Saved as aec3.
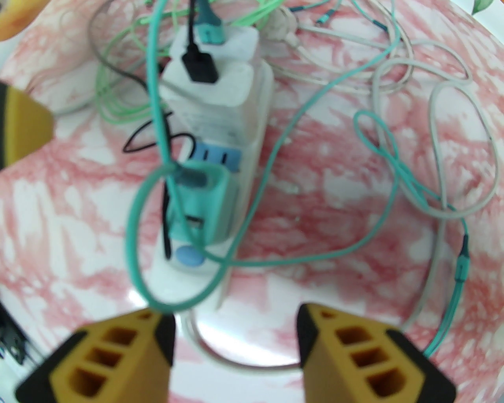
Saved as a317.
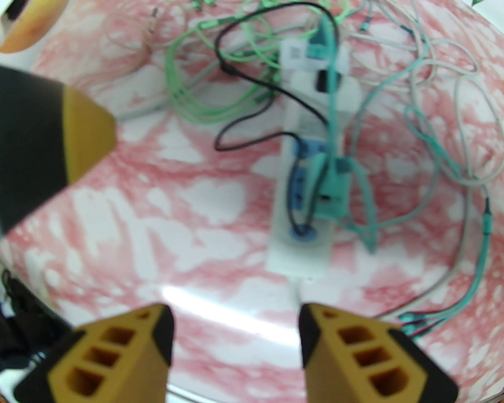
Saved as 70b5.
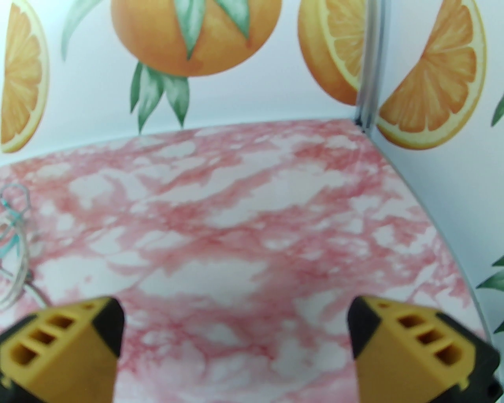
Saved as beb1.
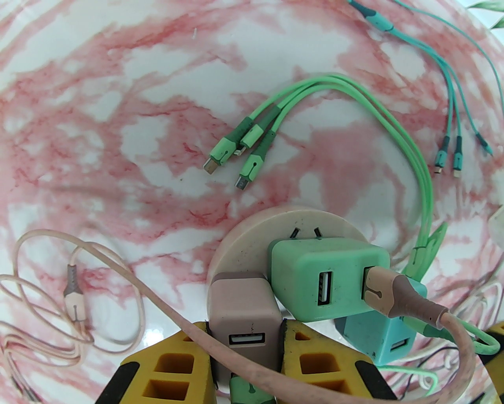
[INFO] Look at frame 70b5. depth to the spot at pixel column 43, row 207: 29.4 cm
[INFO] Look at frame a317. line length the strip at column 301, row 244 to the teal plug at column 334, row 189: 6.2 cm
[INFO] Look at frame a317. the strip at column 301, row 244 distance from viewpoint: 19.6 cm
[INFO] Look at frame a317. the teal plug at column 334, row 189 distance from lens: 15.2 cm
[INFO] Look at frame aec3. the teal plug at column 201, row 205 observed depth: 12.3 cm
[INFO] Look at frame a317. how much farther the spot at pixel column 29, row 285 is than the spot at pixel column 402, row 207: 5.9 cm
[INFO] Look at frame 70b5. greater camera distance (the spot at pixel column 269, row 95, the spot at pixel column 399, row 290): the spot at pixel column 269, row 95
